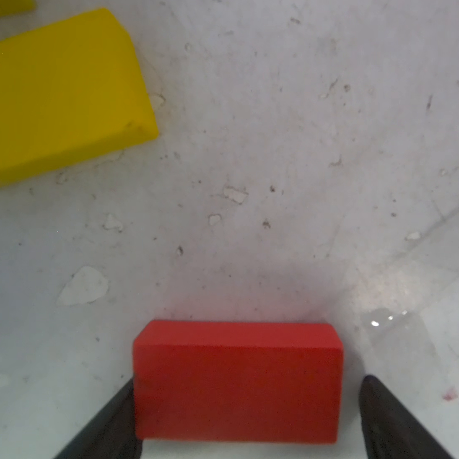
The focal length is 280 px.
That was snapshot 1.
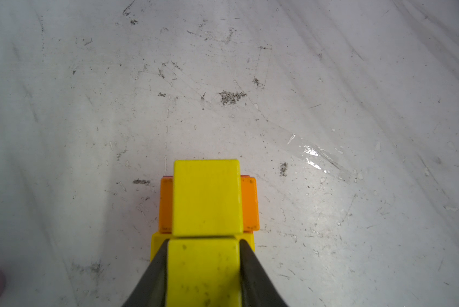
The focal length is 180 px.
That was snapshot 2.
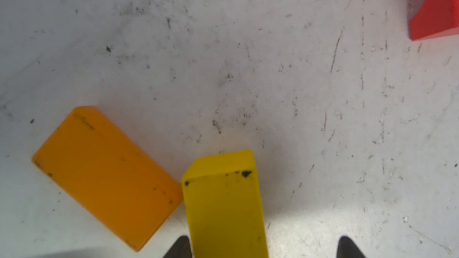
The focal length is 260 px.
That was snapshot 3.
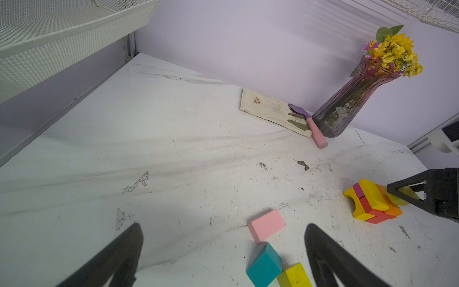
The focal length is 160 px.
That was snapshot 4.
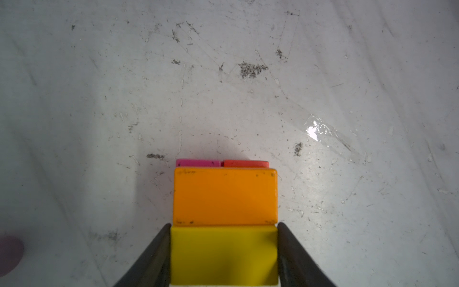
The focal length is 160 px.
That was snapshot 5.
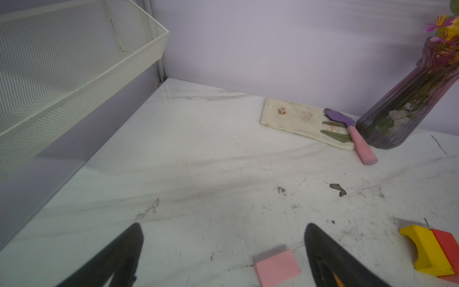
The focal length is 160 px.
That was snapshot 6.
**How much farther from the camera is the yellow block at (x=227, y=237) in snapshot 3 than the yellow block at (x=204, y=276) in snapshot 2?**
31 millimeters

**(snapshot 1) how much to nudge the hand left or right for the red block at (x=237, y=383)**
left: 5 millimeters

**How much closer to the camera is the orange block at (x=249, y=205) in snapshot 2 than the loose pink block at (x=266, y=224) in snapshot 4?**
160 millimeters

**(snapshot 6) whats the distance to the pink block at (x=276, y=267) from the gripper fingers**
196 millimeters

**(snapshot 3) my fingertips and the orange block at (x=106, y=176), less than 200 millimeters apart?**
yes

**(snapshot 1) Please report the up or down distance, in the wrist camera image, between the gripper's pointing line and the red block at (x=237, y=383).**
up: 14 millimeters

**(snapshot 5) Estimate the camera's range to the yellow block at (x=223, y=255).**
85 millimeters

